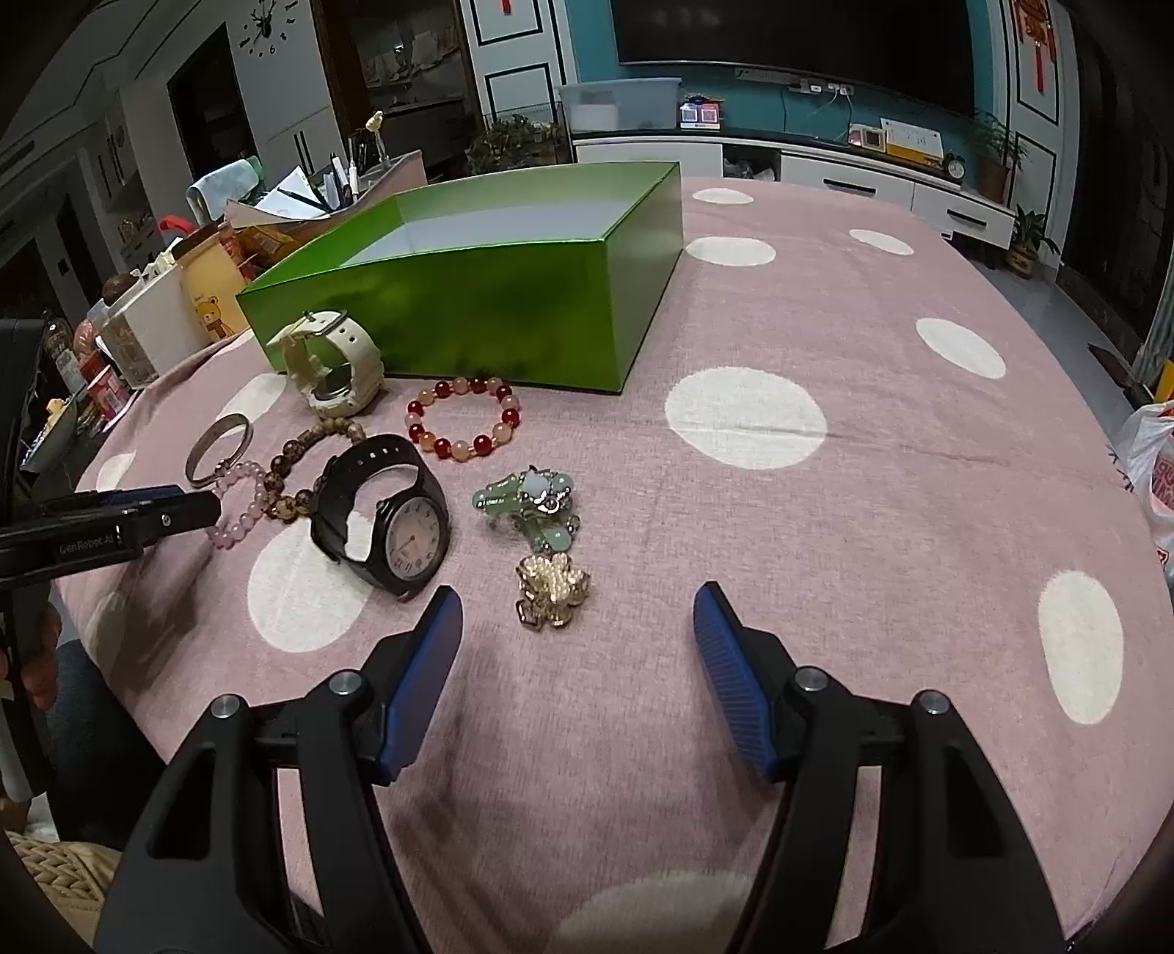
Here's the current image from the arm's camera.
Query: Say the depth of the black watch at x=409, y=541.
Result: 14.3 centimeters
Query: To pick up the gold brooch at x=552, y=588, how wide is it across?
Result: 2.1 centimeters
Query: distance camera the gold brooch at x=552, y=588
Result: 13.0 centimeters
